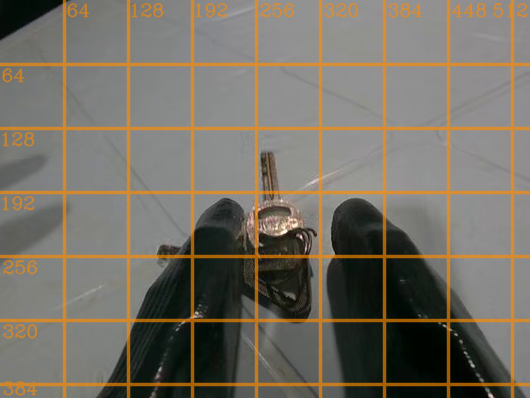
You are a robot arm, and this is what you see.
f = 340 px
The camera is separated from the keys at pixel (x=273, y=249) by 10.6 cm.
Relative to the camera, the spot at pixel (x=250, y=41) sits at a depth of 23.1 cm.
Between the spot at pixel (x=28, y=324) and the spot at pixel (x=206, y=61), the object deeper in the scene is the spot at pixel (x=206, y=61).
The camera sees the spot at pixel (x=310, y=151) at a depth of 14.3 cm.
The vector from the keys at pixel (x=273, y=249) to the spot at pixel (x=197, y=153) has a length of 7.0 cm.
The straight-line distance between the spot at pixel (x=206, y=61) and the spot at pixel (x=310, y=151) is 12.0 cm.
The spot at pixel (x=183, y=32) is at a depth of 26.3 cm.
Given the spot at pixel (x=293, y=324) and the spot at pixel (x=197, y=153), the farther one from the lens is the spot at pixel (x=197, y=153).
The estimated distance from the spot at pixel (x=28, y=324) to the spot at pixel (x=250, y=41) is 20.2 cm.
